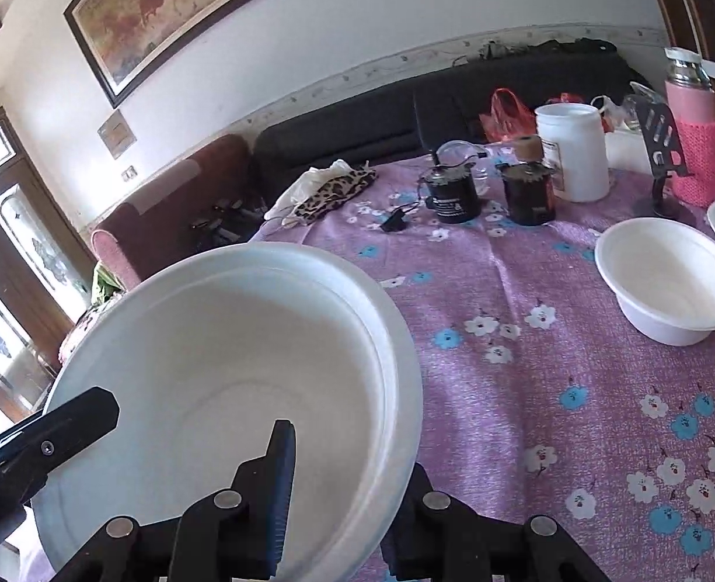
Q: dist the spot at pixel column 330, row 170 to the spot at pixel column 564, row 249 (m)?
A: Looks like 0.488 metres.
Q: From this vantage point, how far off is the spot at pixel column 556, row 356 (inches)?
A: Around 8.8 inches.
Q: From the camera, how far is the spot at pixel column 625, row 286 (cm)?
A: It's 21.9 centimetres away.
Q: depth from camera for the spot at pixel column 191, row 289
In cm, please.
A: Roughly 15.2 centimetres from the viewpoint.
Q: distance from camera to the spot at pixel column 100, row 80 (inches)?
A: 64.4 inches, roughly.
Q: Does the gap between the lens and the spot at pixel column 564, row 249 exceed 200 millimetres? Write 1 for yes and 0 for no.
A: 1
